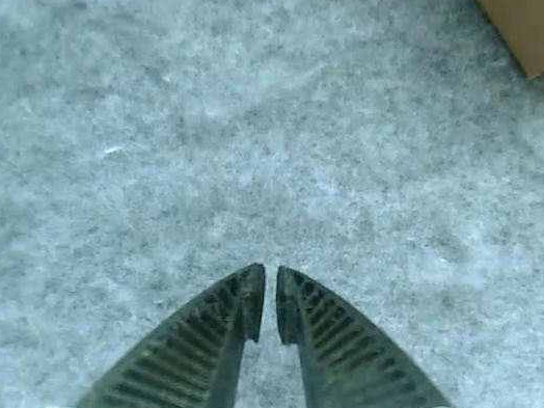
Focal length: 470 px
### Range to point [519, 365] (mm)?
131 millimeters.

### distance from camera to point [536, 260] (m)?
Point [536, 260] sits about 0.134 meters away.

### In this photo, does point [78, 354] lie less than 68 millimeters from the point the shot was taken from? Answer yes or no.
no

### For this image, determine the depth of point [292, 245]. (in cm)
It's 13.7 centimeters away.

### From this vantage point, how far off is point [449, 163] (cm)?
It's roughly 13.9 centimeters from the lens.

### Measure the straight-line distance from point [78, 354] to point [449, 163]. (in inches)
About 4.7 inches, straight-line.

